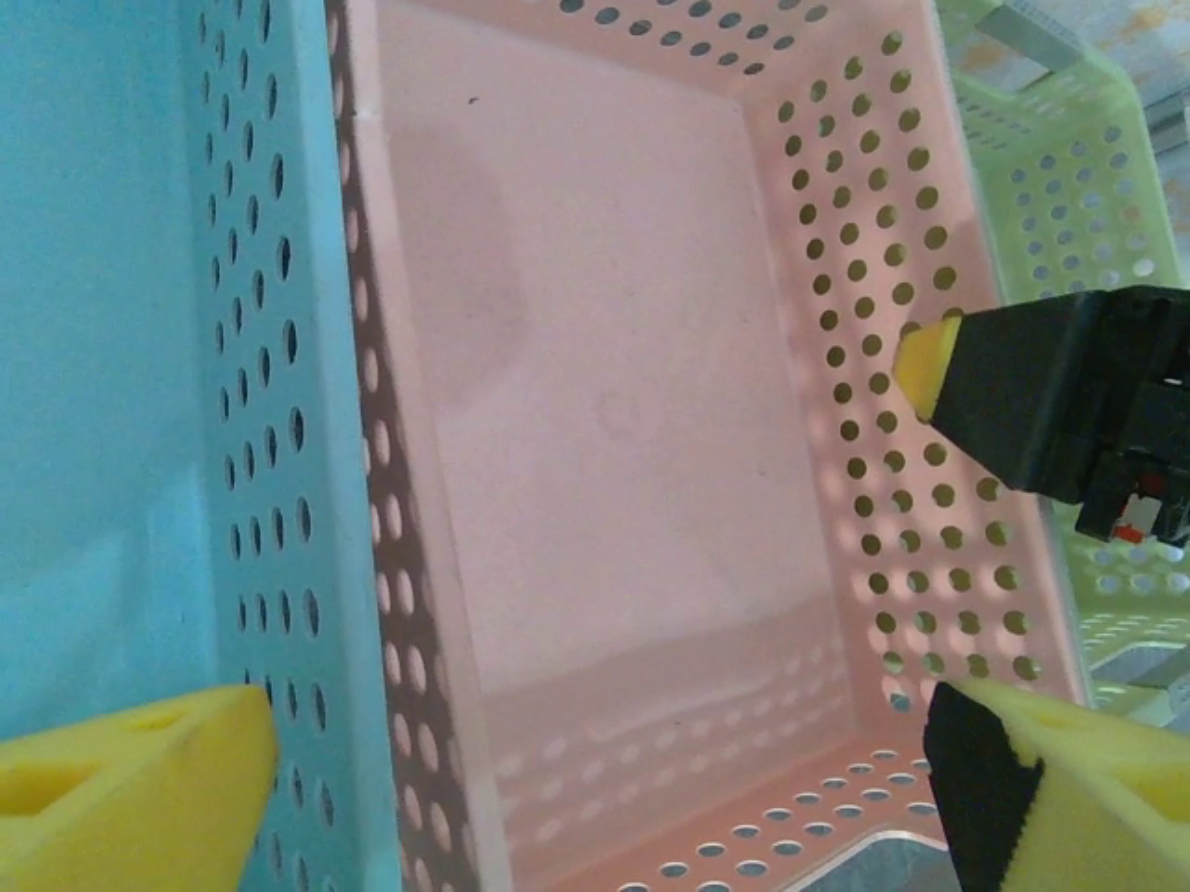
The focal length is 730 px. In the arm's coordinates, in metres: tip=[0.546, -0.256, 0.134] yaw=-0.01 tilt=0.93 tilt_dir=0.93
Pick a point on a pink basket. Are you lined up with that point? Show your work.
Pink basket: pixel (688, 571)
Where the gripper would land, going straight down: (492, 704)
Gap right in the picture ≈ 0.117 m
Gap up in the picture ≈ 0.030 m
Picture right, in the arm's axes = (cos(yaw), sin(yaw)) = (cos(-0.01), sin(-0.01)) = (1.000, -0.010)
Picture up, in the arm's axes = (-sin(yaw), cos(yaw)) = (0.010, 1.000)
Move = gap right * picture right + gap up * picture up = 0.117 * (1.000, -0.010) + 0.030 * (0.010, 1.000) = (0.117, 0.029) m
Goal = tip + move = (0.546, -0.256) + (0.117, 0.029) = (0.663, -0.227) m
Length of the move = sqrt(0.117^2 + 0.029^2) = 0.121 m
Lined up (within 0.02 m)? 0.121 >= 0.02, so no
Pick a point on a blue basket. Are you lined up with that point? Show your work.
Blue basket: pixel (183, 521)
Where the gripper would land, going straight down: (492, 704)
Gap right in the picture ≈ -0.035 m
Gap up in the picture ≈ 0.036 m
Picture right, in the arm's axes = (cos(yaw), sin(yaw)) = (cos(-0.01), sin(-0.01)) = (1.000, -0.010)
Picture up, in the arm's axes = (-sin(yaw), cos(yaw)) = (0.010, 1.000)
Move = gap right * picture right + gap up * picture up = -0.035 * (1.000, -0.010) + 0.036 * (0.010, 1.000) = (-0.035, 0.036) m
Goal = tip + move = (0.546, -0.256) + (-0.035, 0.036) = (0.511, -0.220) m
Length of the move = sqrt((-0.035)^2 + 0.036^2) = 0.050 m
Lined up (within 0.02 m)? 0.050 >= 0.02, so no
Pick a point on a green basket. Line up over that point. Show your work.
Green basket: pixel (1075, 214)
Where the gripper would land, going straight down: (492, 704)
Gap right in the picture ≈ 0.356 m
Gap up in the picture ≈ 0.222 m
Picture right, in the arm's axes = (cos(yaw), sin(yaw)) = (cos(-0.01), sin(-0.01)) = (1.000, -0.010)
Picture up, in the arm's axes = (-sin(yaw), cos(yaw)) = (0.010, 1.000)
Move = gap right * picture right + gap up * picture up = 0.356 * (1.000, -0.010) + 0.222 * (0.010, 1.000) = (0.358, 0.218) m
Goal = tip + move = (0.546, -0.256) + (0.358, 0.218) = (0.904, -0.038) m
Length of the move = sqrt(0.358^2 + 0.218^2) = 0.419 m
Lined up before moving (within 0.02 m)? 0.419 >= 0.02, so no
